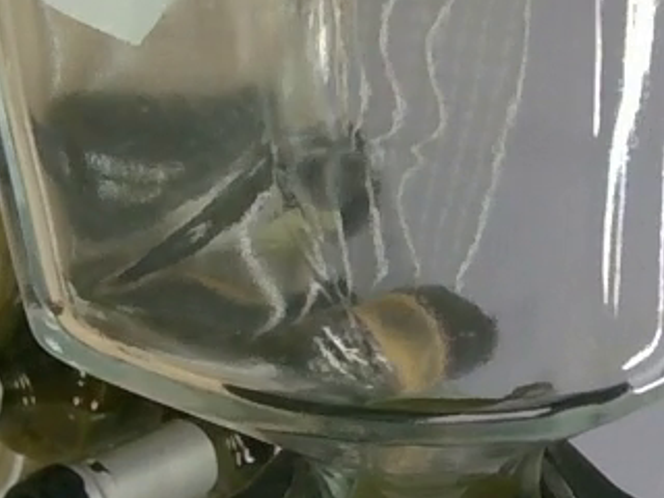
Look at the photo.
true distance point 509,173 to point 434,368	2.1 centimetres
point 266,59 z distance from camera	9.2 centimetres
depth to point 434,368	9.3 centimetres
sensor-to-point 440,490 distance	10.0 centimetres
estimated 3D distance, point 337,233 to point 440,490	3.1 centimetres
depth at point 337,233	9.5 centimetres
